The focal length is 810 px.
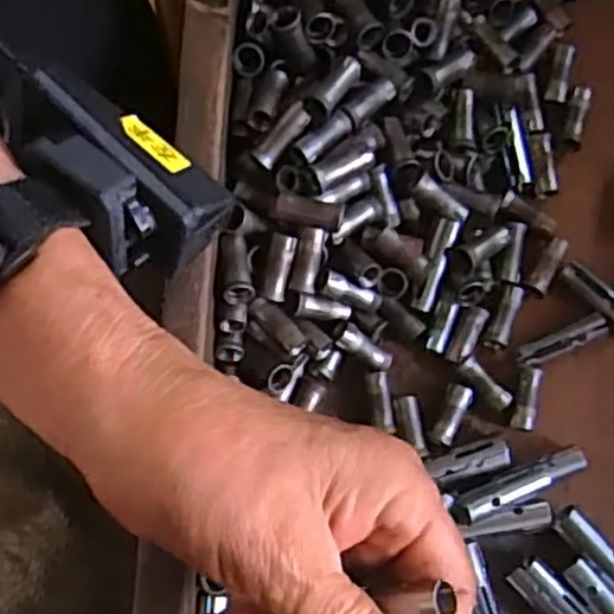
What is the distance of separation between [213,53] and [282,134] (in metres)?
0.037

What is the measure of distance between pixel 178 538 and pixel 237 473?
2.4 cm

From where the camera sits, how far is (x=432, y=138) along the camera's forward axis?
0.337 meters

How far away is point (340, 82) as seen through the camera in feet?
1.044

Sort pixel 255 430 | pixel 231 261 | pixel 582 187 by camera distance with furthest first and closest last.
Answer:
pixel 582 187 > pixel 231 261 > pixel 255 430

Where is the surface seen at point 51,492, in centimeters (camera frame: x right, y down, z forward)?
(-10.2, 7.4, 31.8)

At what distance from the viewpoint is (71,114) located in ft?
0.847

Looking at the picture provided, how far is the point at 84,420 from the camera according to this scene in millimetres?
215

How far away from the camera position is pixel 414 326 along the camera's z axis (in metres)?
0.328

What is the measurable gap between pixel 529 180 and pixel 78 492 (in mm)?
222

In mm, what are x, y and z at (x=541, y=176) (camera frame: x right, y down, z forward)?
(96, -52, 343)

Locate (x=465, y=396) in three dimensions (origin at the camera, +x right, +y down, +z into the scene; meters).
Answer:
(0.062, 0.036, 0.318)

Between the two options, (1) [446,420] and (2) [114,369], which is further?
(1) [446,420]

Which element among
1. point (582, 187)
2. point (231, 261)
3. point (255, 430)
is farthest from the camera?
point (582, 187)

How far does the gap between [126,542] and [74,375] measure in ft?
0.435

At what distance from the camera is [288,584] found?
7.88 inches

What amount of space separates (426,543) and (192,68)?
0.190 metres

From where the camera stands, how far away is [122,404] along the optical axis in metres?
0.209

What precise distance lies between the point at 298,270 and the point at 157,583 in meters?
0.125

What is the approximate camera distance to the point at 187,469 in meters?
0.199

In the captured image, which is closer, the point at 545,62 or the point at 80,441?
the point at 80,441

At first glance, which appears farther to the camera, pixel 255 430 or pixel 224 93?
pixel 224 93

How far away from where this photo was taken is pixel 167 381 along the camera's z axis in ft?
0.701
